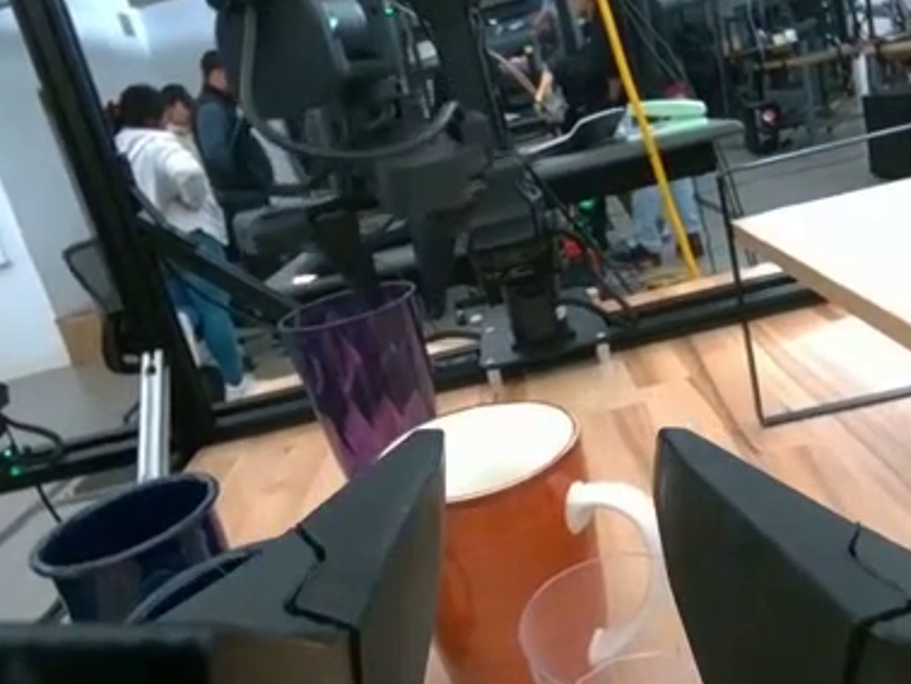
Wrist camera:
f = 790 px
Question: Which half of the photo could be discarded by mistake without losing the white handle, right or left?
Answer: Left.

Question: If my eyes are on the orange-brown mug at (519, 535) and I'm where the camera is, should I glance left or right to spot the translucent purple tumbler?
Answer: Left.

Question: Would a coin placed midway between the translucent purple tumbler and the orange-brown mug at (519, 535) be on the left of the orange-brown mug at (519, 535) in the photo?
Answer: Yes.

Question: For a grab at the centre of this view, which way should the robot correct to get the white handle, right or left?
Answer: Right.

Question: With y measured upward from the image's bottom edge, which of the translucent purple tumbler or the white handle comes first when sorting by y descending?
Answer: The translucent purple tumbler.

